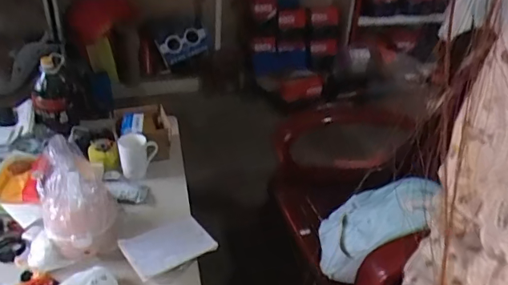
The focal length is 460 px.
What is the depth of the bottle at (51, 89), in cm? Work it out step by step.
Edges: (48, 54), (64, 135)
Physical size ≈ 24.0 cm
Size in the image = √((64 - 48)² + (135 - 54)²) = 83 px
Depth = focal length · physical size / size in the image = 460 · 24.0 / 83 = 133.0 cm
